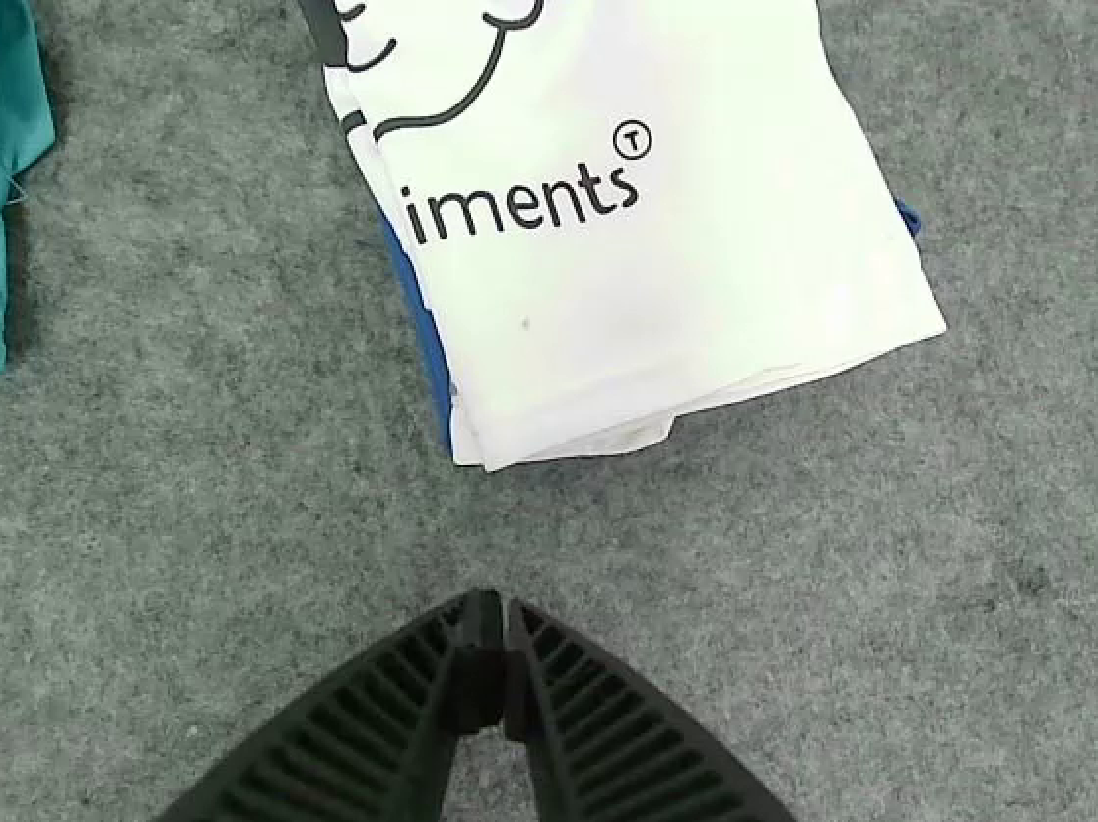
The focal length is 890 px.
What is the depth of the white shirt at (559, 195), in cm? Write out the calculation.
Physical size ≈ 14.3 cm
Edge pixels: (393, 251), (846, 100)
Apparent size = √((846 - 393)² + (251 - 100)²) = 478 px
Depth = focal length × physical size / apparent size = 890 × 14.3 / 478 = 26.6 cm
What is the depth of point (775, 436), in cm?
30.3
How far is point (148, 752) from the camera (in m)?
0.251
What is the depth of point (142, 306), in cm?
26.4
